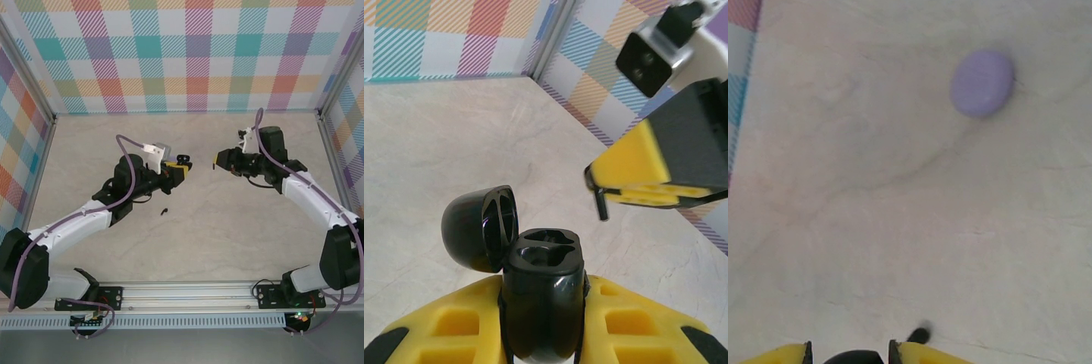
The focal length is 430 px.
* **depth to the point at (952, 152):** 35.9 centimetres
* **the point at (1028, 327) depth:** 28.7 centimetres
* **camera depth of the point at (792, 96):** 57.7 centimetres
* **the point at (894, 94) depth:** 42.3 centimetres
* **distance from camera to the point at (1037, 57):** 31.9 centimetres
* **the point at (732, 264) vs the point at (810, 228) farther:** the point at (732, 264)
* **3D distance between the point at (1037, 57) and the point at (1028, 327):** 18.3 centimetres
